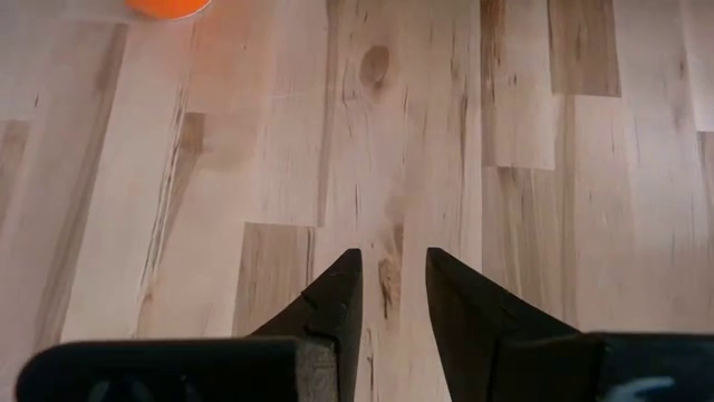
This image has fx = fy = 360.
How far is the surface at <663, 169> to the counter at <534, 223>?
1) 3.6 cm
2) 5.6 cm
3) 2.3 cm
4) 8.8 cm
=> 4
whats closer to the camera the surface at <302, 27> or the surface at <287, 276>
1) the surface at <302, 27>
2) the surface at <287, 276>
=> 2
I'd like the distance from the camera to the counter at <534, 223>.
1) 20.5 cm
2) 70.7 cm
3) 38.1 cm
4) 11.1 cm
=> 1
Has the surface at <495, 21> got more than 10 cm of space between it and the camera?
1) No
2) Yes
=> 2
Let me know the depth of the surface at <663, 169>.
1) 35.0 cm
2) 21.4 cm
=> 2
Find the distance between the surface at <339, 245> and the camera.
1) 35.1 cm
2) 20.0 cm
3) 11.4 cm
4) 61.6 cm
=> 2
